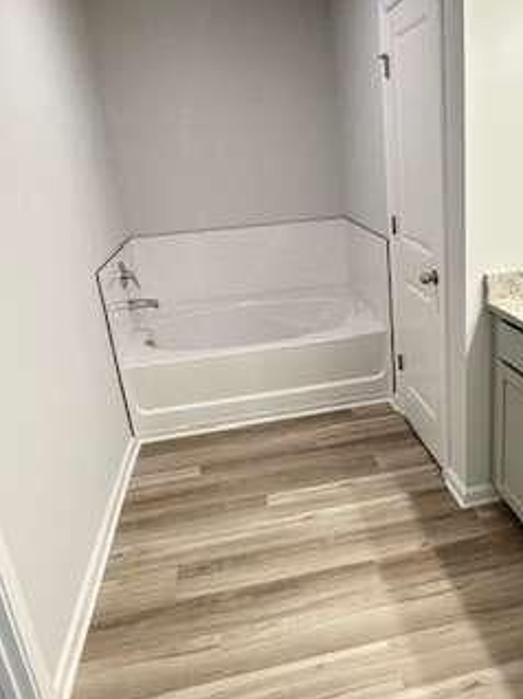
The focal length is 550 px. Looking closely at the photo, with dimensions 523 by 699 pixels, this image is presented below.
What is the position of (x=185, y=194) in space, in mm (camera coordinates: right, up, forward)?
(-466, 1048, 3798)

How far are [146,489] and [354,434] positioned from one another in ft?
3.43

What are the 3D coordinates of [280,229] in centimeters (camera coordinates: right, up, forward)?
(17, 85, 386)

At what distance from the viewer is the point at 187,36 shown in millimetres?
3483

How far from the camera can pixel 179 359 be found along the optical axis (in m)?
3.09

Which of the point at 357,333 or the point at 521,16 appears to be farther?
the point at 357,333

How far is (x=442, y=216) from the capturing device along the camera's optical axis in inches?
78.2

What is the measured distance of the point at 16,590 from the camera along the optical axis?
152 cm

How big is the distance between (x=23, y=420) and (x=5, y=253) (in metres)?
0.49

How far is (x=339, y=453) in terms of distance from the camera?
270 cm

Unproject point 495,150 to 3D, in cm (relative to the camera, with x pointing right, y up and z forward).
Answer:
(79, 67, 172)

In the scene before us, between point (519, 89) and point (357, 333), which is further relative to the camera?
point (357, 333)

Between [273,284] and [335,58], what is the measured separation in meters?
1.55

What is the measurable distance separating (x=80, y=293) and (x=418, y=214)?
4.91ft

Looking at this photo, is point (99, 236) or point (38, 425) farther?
point (99, 236)

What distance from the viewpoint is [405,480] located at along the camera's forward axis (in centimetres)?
241

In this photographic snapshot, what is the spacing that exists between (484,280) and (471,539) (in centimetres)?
98

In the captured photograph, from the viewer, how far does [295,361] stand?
10.2 feet

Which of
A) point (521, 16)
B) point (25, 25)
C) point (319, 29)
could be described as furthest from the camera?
point (319, 29)

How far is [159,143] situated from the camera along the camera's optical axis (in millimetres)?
3674

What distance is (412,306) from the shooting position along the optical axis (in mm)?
2562

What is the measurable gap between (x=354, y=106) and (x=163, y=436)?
2.17 m

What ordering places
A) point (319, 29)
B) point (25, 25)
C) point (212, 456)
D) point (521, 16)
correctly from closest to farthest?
point (521, 16) < point (25, 25) < point (212, 456) < point (319, 29)
